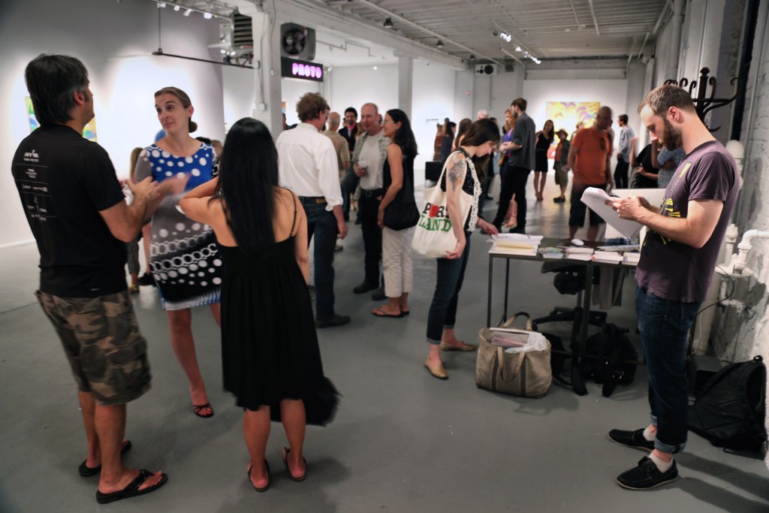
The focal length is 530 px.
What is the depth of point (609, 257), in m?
3.199
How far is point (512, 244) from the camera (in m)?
3.455
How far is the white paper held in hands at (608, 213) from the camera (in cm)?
241.0
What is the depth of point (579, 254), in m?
3.275
